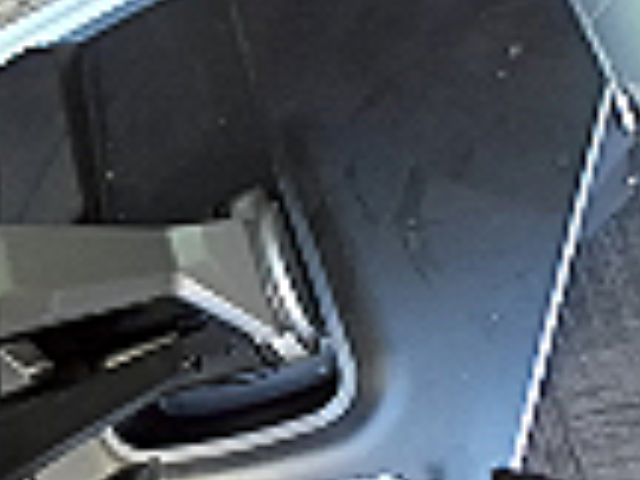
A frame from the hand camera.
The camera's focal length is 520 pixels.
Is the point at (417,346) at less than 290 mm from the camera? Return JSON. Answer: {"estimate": false}
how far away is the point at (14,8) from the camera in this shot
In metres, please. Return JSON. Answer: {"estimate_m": 0.659}
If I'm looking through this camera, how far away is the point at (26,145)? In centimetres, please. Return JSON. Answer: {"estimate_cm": 48.1}
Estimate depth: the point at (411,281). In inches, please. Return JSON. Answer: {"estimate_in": 15.5}
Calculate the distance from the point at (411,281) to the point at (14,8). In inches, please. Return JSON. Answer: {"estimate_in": 25.8}
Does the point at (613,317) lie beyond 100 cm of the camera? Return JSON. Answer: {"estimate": false}
